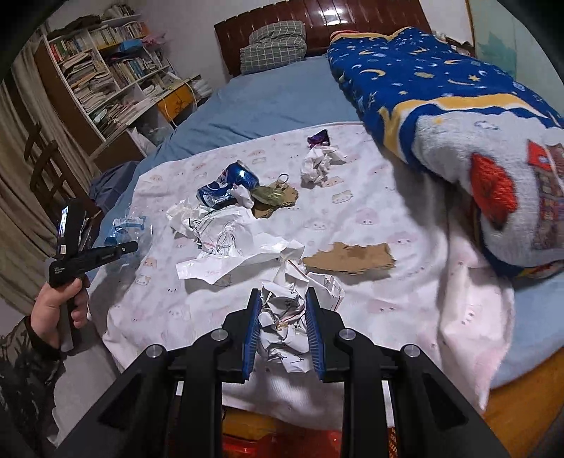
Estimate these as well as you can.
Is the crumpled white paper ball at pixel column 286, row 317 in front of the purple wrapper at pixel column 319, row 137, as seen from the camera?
Yes.
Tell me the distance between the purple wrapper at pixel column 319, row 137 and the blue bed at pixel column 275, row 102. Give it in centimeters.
37.0 centimeters.
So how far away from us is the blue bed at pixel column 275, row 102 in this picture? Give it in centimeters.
61.0 centimeters.
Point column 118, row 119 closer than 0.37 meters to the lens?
No.
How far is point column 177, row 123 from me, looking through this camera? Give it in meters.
1.366 meters.
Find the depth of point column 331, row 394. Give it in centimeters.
14.0 centimeters.
